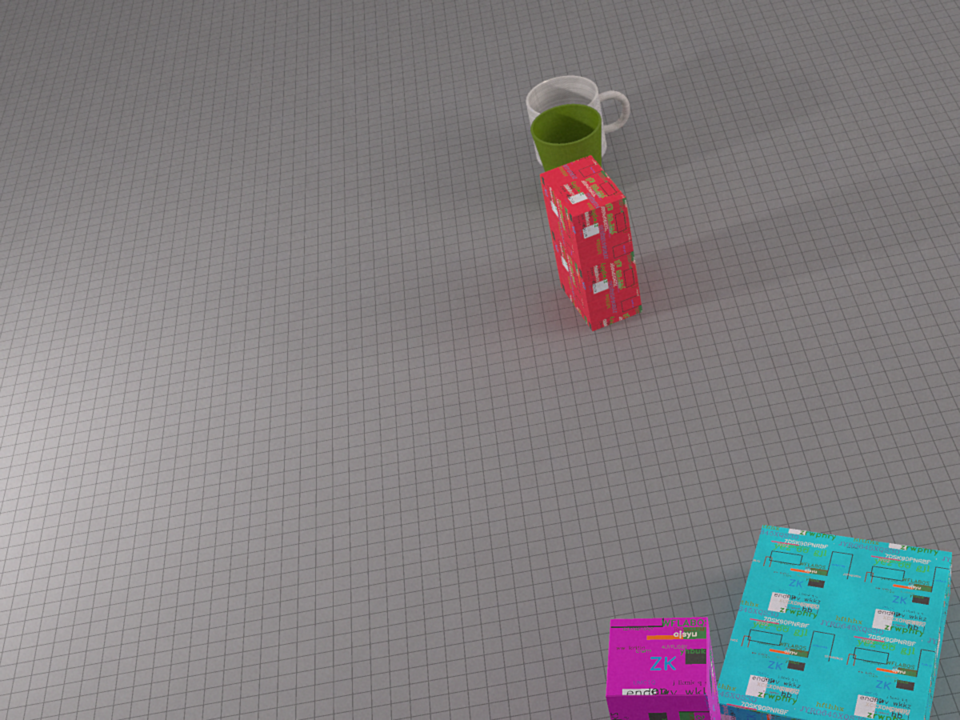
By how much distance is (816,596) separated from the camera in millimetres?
1257

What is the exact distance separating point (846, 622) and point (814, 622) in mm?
26

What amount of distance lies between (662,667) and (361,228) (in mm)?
933

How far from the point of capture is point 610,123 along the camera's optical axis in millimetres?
1932

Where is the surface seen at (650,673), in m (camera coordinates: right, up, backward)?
(0.122, -0.223, -1.059)

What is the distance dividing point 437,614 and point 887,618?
1.353ft

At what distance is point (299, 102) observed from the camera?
211.3 centimetres

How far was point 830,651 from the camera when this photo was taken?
1.214 m

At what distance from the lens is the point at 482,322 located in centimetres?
168.7

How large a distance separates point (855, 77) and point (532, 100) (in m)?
0.419

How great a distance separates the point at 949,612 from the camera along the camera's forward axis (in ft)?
4.233

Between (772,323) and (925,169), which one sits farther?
(925,169)

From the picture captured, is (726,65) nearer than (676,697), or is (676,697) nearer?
(676,697)

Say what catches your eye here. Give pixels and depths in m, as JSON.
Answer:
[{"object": "box", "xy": [592, 242], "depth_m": 1.564}]

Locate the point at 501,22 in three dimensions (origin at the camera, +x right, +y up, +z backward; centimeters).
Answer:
(3.1, 49.3, -217.3)

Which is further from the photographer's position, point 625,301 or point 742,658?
point 625,301

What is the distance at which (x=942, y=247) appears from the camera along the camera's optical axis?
1637 mm

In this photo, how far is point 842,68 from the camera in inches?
75.85
